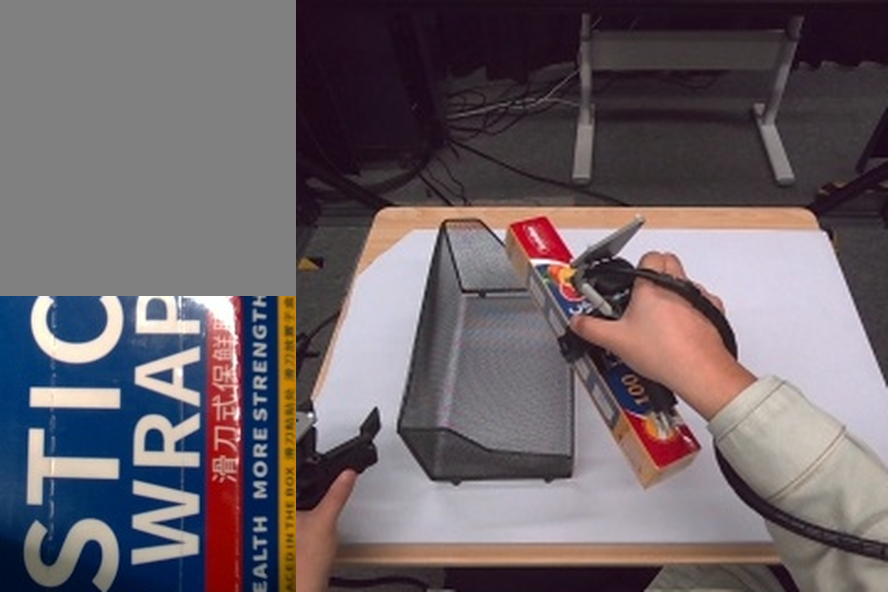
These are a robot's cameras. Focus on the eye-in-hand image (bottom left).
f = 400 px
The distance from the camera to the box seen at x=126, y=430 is 0.067 m.
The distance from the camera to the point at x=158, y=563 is 0.068 m.
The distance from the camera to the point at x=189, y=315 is 0.068 m.
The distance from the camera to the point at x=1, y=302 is 0.064 m.
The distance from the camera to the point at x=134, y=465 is 0.068 m.
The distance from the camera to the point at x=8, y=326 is 0.065 m.
